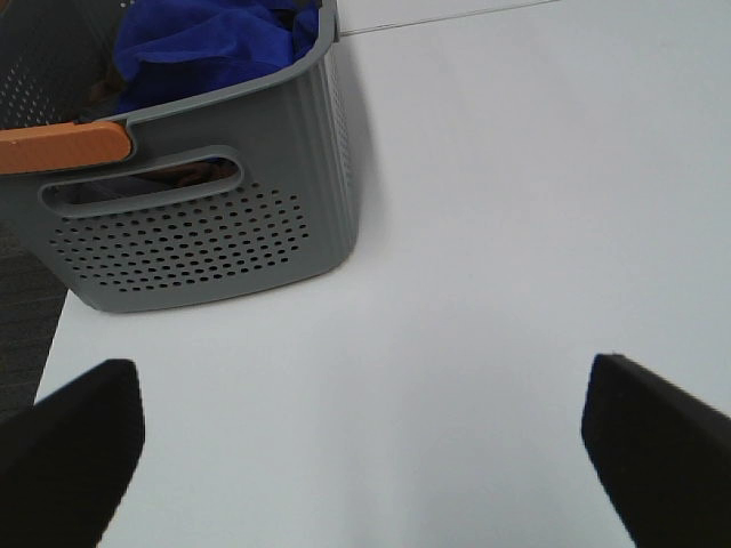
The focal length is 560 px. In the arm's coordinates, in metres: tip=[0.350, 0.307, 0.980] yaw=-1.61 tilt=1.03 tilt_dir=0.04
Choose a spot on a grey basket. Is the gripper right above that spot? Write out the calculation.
Grey basket: at (207, 234)
Where the gripper would land: below the image
Offset right in the image: about -0.125 m
Offset up in the image: about 0.193 m
Image right, in the arm's axes = (cos(yaw), sin(yaw)) = (cos(-1.61), sin(-1.61)) = (-0.039, -0.999)
Image up, in the arm's axes = (-sin(yaw), cos(yaw)) = (0.999, -0.039)
Move = offset right * image right + offset up * image up = -0.125 * (-0.039, -0.999) + 0.193 * (0.999, -0.039) = (0.198, 0.117) m
Target = tip + move = (0.350, 0.307) + (0.198, 0.117) = (0.548, 0.424) m
Distance to move = sqrt(0.198^2 + 0.117^2) = 0.230 m
Lined up (within 0.02 m)? 0.230 >= 0.02, so no
